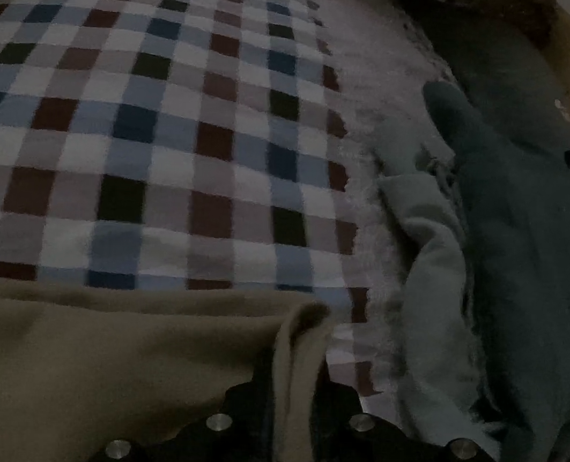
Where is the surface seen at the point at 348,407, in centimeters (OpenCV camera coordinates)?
(1.8, 4.9, 8.2)

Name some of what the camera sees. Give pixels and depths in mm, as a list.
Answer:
- dark teal garment [554, 278]: 201 mm
- checked bedsheet [109, 118]: 158 mm
- beige garment [55, 358]: 90 mm

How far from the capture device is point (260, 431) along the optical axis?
7.3cm

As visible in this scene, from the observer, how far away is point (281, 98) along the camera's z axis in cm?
23.3

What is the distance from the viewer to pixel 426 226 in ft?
0.661

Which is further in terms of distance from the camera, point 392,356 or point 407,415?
point 392,356

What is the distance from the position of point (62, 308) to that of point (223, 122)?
14.3 cm

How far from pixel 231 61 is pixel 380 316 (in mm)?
210

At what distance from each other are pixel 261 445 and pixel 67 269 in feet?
0.374

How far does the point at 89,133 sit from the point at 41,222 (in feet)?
0.180

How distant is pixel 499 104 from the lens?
47.4 cm

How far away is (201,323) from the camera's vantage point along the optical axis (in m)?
0.120

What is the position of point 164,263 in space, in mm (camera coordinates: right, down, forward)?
(-58, 15, 151)

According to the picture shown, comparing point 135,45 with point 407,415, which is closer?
point 407,415

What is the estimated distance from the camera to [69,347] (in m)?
0.095

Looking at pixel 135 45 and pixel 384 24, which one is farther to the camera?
pixel 384 24

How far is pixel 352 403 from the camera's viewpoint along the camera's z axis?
8.4cm

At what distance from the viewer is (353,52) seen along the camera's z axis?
0.317m
